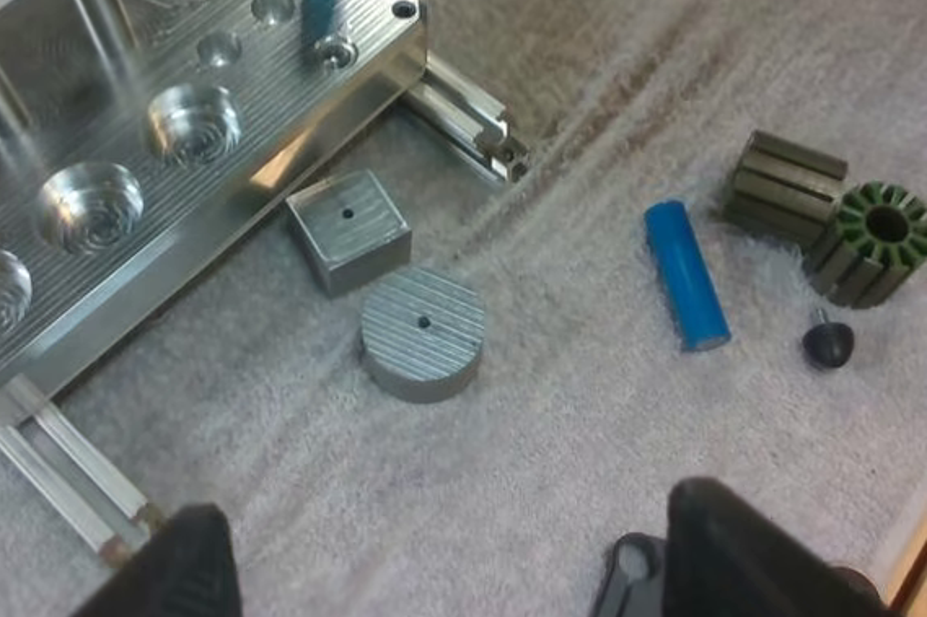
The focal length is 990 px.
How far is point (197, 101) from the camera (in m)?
0.405
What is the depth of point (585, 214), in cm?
44.7
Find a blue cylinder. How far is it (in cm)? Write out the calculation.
Pixel: (672, 236)
Opposite edges: (660, 204), (710, 347)
Size in the image = sqrt((710 - 660)**2 + (347 - 204)**2) = 151 px
Physical size ~ 6.6 cm
Distance from the camera = focal length * physical size / size in the image = 990 * 6.6 / 151 = 43.3 cm
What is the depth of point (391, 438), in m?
0.398
